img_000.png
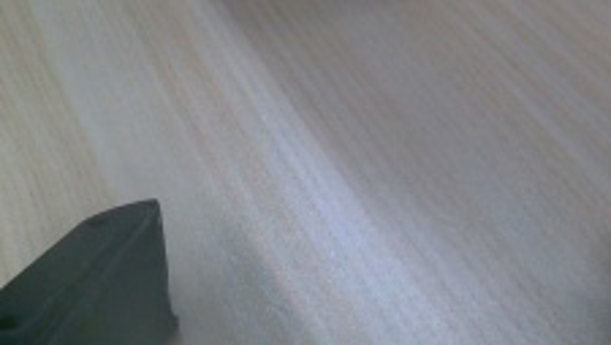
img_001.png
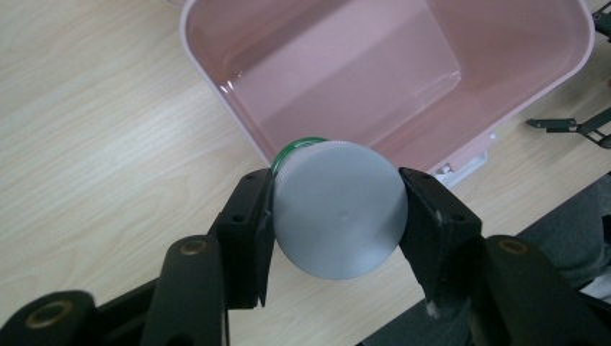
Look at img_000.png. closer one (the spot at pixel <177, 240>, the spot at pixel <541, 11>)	the spot at pixel <177, 240>
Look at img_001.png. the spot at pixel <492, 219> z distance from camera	34.8 centimeters
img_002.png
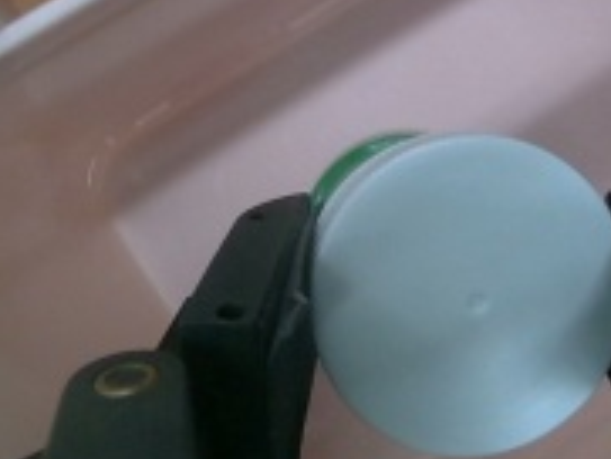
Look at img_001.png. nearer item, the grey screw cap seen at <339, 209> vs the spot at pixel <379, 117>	the grey screw cap seen at <339, 209>
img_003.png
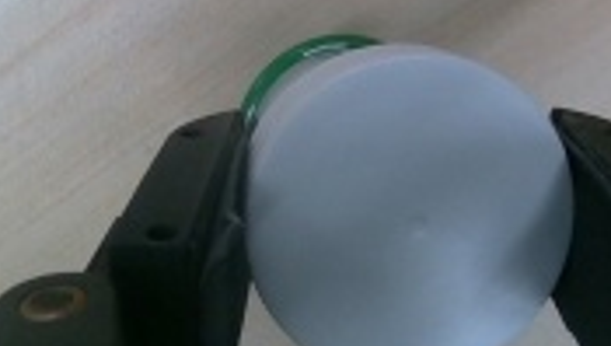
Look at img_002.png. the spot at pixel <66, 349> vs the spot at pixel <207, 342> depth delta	9.9 centimeters
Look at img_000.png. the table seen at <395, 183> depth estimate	14.1 centimeters
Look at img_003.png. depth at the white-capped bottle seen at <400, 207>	8.0 centimeters
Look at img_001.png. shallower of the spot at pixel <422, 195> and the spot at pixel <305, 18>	the spot at pixel <422, 195>
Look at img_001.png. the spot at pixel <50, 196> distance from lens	28.0 centimeters
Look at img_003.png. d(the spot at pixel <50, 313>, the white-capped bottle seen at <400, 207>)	3.6 centimeters
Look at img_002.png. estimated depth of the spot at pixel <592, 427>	22.9 centimeters
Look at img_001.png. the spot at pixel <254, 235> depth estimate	7.3 centimeters
